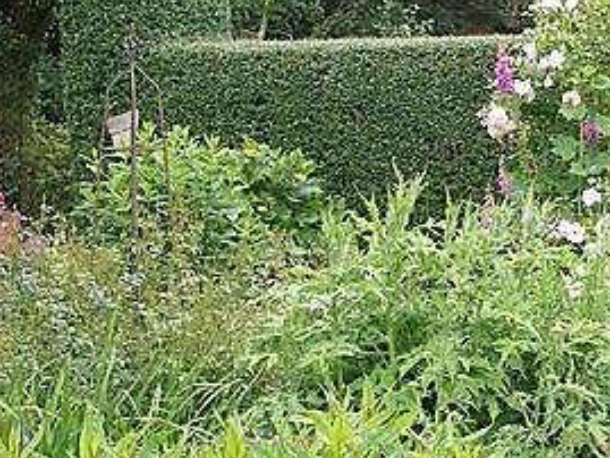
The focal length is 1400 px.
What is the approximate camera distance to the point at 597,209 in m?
5.75

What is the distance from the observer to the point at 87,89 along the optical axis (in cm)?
830

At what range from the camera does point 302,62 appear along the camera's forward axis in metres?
7.89

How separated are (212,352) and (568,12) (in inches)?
106

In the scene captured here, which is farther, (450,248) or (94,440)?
(450,248)

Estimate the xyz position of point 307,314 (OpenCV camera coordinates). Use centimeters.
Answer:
(1, 25, 408)

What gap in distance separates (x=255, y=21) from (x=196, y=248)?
836cm

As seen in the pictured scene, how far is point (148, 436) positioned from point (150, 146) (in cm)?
354

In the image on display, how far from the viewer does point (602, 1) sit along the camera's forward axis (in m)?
5.88

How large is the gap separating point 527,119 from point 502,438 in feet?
9.27

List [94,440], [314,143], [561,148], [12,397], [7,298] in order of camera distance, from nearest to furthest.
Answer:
[94,440], [12,397], [7,298], [561,148], [314,143]

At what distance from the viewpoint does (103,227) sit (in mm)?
6655

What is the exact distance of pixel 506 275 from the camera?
3.93 m

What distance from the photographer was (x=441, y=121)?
24.5ft

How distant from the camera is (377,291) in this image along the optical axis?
3897mm

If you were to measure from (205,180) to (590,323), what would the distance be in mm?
3124

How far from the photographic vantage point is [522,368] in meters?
3.75

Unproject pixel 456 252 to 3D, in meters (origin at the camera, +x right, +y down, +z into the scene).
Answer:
(0.44, 0.07, 4.05)

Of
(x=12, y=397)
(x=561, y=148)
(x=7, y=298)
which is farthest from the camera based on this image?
(x=561, y=148)

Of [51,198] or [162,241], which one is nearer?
[162,241]

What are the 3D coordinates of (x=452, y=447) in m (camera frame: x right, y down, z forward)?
(0.30, 0.44, 2.82)

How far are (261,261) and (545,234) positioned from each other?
1167mm

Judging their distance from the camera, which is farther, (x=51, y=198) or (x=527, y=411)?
(x=51, y=198)
